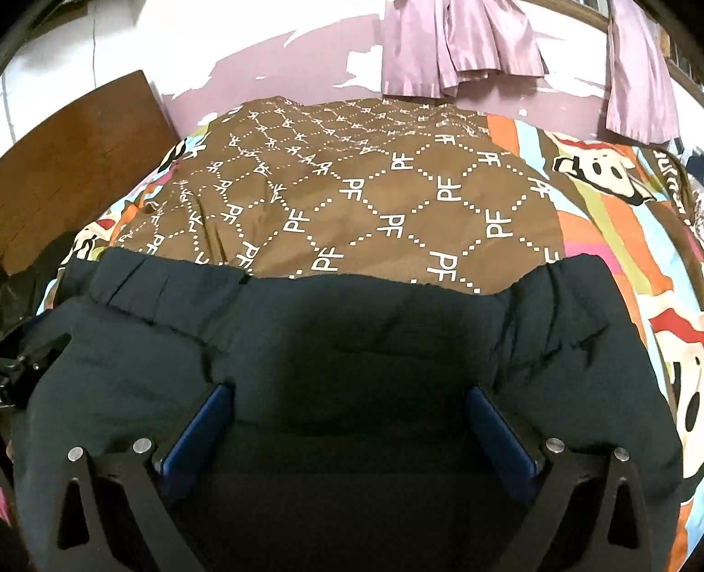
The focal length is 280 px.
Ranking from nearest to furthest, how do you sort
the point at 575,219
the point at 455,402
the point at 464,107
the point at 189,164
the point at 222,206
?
the point at 455,402 < the point at 575,219 < the point at 222,206 < the point at 189,164 < the point at 464,107

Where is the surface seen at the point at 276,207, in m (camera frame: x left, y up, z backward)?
(0.091, 0.097, -0.324)

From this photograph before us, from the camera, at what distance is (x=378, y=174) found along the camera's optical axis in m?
0.307

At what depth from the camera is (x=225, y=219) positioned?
321mm

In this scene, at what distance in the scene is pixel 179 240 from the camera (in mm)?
301

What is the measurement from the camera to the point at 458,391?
118 millimetres

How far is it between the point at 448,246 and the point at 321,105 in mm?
710

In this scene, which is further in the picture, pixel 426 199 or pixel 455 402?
pixel 426 199

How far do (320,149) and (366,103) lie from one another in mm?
404

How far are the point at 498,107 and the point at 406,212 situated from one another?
0.752 metres

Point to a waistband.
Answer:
[172,276]

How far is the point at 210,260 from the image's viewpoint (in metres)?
0.286

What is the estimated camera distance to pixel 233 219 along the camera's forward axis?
32.5 cm

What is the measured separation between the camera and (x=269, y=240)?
0.300m

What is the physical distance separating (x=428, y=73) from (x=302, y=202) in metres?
0.646

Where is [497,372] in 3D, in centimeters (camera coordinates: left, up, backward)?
(-7.5, -4.3, -12.5)

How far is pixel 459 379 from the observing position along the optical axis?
12.3cm

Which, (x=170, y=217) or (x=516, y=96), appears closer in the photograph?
(x=170, y=217)
